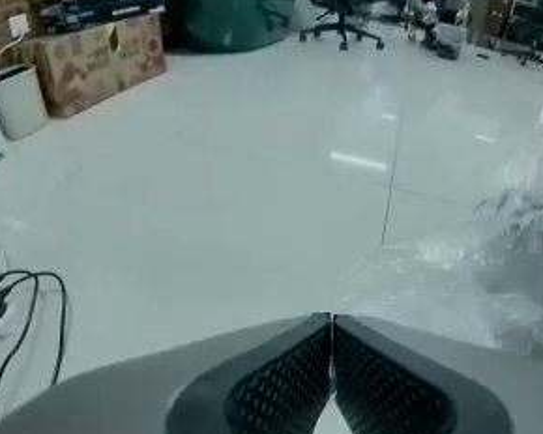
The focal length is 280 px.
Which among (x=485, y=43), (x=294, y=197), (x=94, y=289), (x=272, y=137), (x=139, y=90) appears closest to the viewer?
(x=94, y=289)

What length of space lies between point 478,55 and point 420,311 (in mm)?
3187

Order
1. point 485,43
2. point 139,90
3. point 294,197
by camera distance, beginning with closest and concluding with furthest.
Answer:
1. point 294,197
2. point 139,90
3. point 485,43

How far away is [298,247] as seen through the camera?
21.06 inches

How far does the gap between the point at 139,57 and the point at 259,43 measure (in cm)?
87.7

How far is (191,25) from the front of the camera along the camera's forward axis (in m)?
1.54

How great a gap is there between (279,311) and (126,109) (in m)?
1.00

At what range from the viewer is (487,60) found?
202.9 cm

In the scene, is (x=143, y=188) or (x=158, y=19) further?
(x=158, y=19)

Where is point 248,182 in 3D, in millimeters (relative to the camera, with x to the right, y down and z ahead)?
(-58, -83, 686)

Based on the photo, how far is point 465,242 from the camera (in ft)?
1.67

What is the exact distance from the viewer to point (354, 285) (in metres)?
0.47

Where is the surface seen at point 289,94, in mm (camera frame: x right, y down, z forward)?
(63, -509, 1107)

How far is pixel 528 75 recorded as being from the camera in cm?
178.8

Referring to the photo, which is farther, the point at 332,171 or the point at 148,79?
the point at 148,79

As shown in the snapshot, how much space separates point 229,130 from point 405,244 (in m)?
0.63

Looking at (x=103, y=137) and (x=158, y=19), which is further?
(x=158, y=19)

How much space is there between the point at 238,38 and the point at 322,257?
1.67 metres

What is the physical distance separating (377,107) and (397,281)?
81.3 centimetres

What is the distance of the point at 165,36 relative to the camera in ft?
5.68

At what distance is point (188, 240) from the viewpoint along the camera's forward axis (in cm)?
56.0

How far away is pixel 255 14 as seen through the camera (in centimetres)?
156.6

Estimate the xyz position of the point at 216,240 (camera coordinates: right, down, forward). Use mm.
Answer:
(-107, 46, 558)
